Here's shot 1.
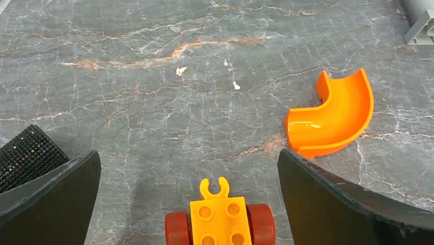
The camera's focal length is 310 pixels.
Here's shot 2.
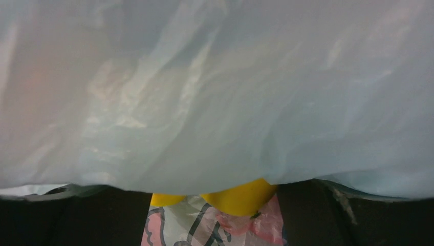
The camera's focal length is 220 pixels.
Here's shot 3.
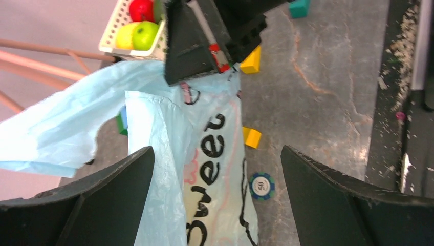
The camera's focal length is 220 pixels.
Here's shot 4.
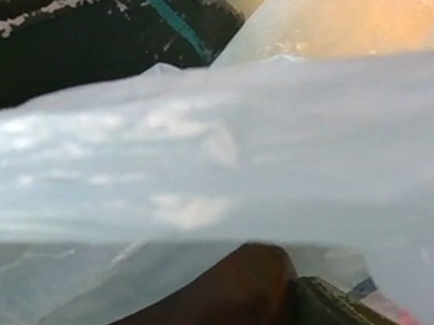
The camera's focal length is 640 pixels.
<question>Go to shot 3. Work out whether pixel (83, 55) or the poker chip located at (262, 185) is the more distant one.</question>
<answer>Pixel (83, 55) is further away.</answer>
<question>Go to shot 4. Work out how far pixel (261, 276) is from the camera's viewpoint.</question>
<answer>Depth: 130 millimeters.</answer>
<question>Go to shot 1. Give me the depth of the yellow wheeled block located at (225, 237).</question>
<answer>Approximately 168 millimeters.</answer>
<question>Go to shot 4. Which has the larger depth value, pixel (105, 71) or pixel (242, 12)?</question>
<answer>Pixel (242, 12) is further.</answer>
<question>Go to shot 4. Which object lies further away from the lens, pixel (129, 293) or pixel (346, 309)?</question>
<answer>Farther: pixel (346, 309)</answer>
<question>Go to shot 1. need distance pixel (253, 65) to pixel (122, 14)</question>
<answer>approx 132 millimeters</answer>
